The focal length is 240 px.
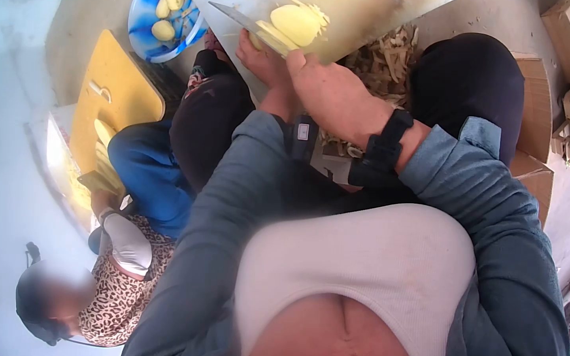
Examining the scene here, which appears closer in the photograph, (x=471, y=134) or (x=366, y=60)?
(x=471, y=134)

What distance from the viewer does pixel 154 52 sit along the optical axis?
0.665 m

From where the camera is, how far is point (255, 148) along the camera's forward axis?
0.997 ft

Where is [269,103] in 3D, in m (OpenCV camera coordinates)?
(-0.024, -0.110, 0.347)

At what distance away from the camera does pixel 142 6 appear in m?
0.606

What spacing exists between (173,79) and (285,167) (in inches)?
29.17

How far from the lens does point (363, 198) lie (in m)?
0.397

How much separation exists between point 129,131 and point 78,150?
0.547 m

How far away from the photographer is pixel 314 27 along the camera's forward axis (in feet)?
1.174

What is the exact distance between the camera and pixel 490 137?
186 millimetres

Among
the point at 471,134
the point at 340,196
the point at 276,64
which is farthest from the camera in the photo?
the point at 340,196

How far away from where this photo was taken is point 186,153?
1.101 ft

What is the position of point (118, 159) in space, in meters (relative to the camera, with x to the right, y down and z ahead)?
(-0.369, -0.035, 0.445)

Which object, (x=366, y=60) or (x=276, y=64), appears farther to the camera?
(x=366, y=60)

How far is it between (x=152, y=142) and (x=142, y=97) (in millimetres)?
128

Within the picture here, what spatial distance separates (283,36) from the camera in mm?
380

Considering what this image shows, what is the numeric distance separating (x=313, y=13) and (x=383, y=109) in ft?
0.820

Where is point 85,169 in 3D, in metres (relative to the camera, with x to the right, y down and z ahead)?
(-0.815, -0.020, 0.742)

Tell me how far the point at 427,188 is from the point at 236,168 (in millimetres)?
224

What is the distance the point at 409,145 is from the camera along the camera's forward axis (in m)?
0.217

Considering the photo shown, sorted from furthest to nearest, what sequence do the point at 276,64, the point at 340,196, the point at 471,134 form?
the point at 340,196 → the point at 276,64 → the point at 471,134

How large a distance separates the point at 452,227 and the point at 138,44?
969 mm
